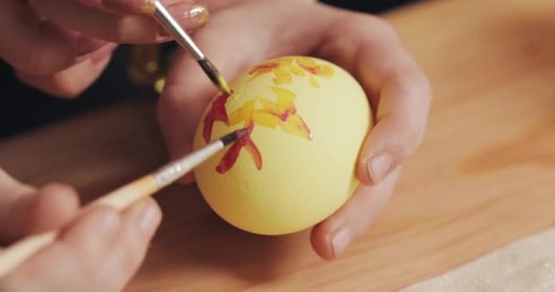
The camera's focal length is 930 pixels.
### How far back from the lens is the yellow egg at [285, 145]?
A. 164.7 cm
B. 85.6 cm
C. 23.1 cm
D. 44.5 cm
C. 23.1 cm

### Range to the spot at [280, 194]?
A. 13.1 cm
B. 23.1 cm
B. 23.1 cm

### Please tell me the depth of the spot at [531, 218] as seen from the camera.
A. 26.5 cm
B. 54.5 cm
A. 26.5 cm

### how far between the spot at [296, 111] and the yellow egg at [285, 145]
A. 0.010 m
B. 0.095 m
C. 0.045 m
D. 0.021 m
A. 0.010 m

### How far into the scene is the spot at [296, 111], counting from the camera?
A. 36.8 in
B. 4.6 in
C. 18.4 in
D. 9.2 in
D. 9.2 in

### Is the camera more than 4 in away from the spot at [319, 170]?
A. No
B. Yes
B. Yes

